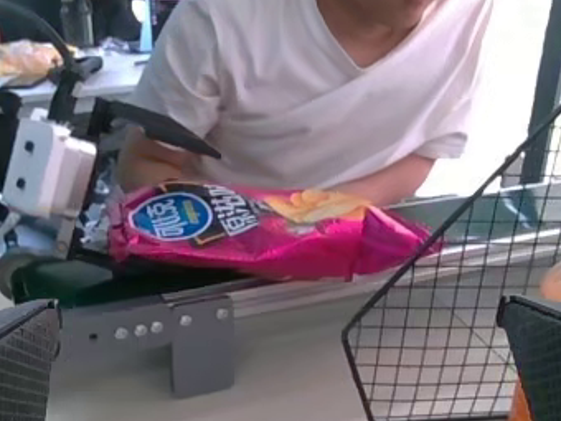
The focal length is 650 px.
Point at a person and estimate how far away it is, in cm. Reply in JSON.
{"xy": [347, 37], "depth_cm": 79.2}
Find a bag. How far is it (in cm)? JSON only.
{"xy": [258, 225], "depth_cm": 40.8}
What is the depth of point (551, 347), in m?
0.09
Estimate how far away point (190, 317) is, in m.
0.40
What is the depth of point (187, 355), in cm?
41.0
